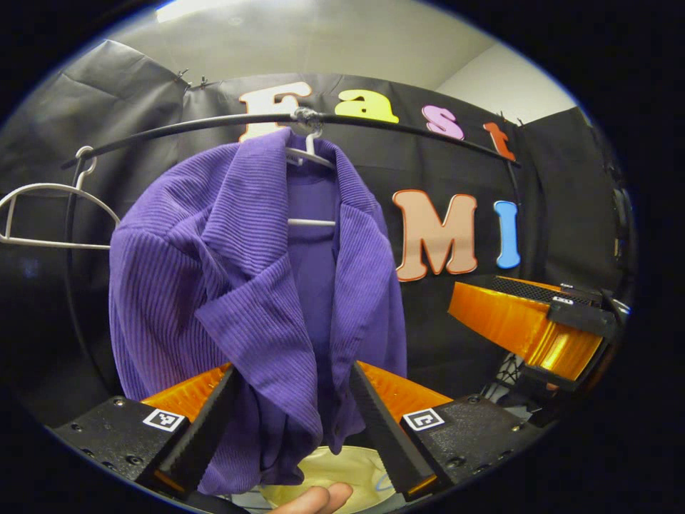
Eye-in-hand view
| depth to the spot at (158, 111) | 15 in |
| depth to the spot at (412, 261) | 24 in |
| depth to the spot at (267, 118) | 9 in |
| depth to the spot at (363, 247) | 9 in |
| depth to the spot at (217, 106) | 22 in |
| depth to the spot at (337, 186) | 10 in |
